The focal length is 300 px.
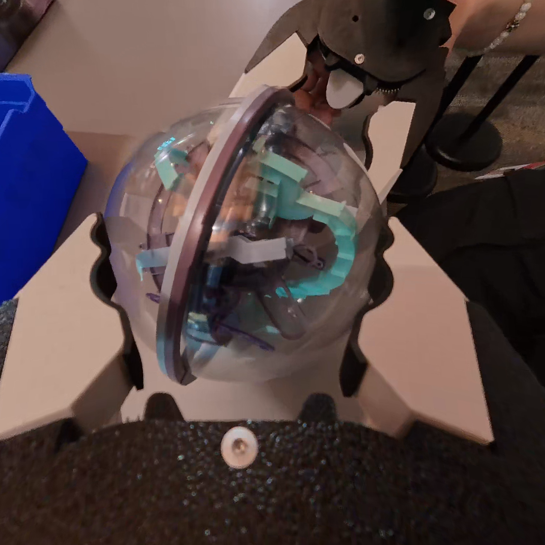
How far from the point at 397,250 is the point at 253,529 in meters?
0.089

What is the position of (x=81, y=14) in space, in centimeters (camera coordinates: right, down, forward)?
(-27.4, -37.1, 36.6)

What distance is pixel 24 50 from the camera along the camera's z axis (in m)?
0.351

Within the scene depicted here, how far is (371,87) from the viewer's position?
188mm

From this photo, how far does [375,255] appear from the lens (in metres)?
0.132

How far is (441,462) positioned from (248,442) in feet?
0.108

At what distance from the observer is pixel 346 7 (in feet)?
0.563

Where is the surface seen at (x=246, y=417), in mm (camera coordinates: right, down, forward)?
(-22, 106, 241)

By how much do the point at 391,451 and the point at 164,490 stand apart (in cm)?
3.6

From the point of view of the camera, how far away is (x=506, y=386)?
0.072 metres

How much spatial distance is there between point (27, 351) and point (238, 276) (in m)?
0.066

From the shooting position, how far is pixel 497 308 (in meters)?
0.392

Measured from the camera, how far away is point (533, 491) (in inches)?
2.27

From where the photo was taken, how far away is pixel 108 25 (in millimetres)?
357

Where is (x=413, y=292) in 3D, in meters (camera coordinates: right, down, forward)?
(0.039, 0.005, 0.093)

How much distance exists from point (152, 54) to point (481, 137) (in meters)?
1.171

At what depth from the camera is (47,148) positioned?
0.240 metres
